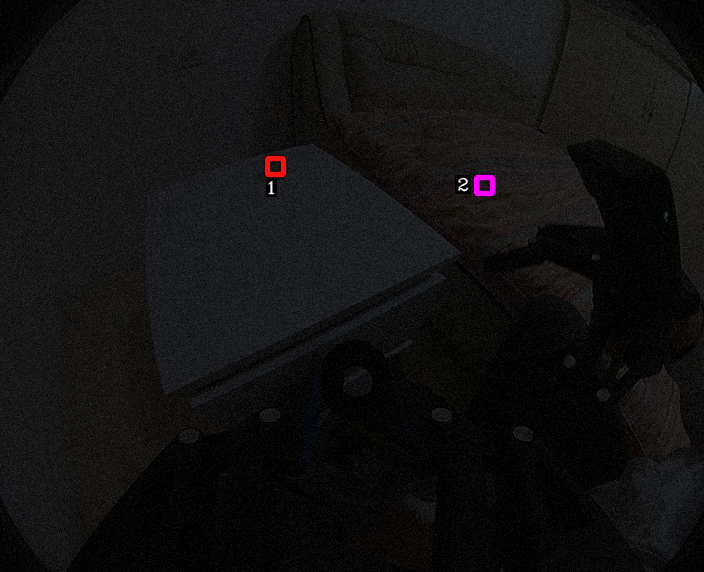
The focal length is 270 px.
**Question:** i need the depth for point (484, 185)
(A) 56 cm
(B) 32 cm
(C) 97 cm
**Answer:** (A) 56 cm

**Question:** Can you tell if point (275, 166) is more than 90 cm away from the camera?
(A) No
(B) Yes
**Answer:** (A) No

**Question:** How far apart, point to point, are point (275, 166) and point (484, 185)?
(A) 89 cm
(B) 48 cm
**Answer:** (B) 48 cm

